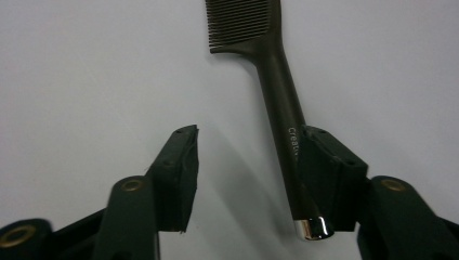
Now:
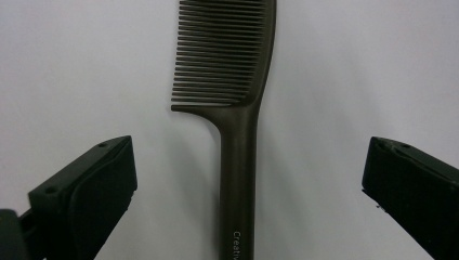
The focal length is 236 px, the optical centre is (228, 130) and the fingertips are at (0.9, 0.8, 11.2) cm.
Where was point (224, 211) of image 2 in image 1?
[272, 117]
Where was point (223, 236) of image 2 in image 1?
[279, 139]
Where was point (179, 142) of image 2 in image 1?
[220, 82]
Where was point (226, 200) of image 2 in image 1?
[275, 109]
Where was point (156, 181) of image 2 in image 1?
[207, 116]
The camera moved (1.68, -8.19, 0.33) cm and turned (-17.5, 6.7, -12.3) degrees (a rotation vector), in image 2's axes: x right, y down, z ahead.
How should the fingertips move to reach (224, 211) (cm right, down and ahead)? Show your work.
Same point in image 1: (272, 117)
Lens distortion: small
Corrected for the turn = (272, 117) rotated by (17.5, -6.7, 12.3) degrees = (256, 50)
Parallax in y = 50 - 211 = -161 px
Pixels from centre = 50 - 130 = -80 px
Depth = (focal length * move down - pixels from centre * move ahead) / parallax = (236 * (-8.19) - (-80) * 0.33) / (-161) = (-1932.84 - (-26.4)) / (-161) = -1906.44 / (-161) = 11.8 cm
Right of the camera = (x - centre x) * depth / focal length = (224 - 228) * 11.8 / 236 = -0.2 cm
Down from the camera = (y - centre y) * depth / focal length = (211 - 130) * 11.8 / 236 = 4.1 cm
From the fingertips = (right, down, depth) - fingertips = (-0.2, 4.1, 11.8) - (0.9, 0.8, 11.2) = (-1.1, 3.3, 0.6) cm
Between the fingers? no
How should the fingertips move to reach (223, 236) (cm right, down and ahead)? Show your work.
Same point in image 1: (279, 139)
Lens distortion: small
Corrected for the turn = (279, 139) rotated by (17.5, -6.7, 12.3) degrees = (256, 74)
Parallax in y = 74 - 236 = -162 px
Pixels from centre = 74 - 130 = -56 px
Depth = (focal length * move down - pixels from centre * move ahead) / parallax = (236 * (-8.19) - (-56) * 0.33) / (-162) = (-1932.84 - (-18.48)) / (-162) = -1914.36 / (-162) = 11.8 cm
Right of the camera = (x - centre x) * depth / focal length = (223 - 228) * 11.8 / 236 = -0.2 cm
Down from the camera = (y - centre y) * depth / focal length = (236 - 130) * 11.8 / 236 = 5.3 cm
From the fingertips = (right, down, depth) - fingertips = (-0.2, 5.3, 11.8) - (0.9, 0.8, 11.2) = (-1.1, 4.5, 0.6) cm
Between the fingers? no
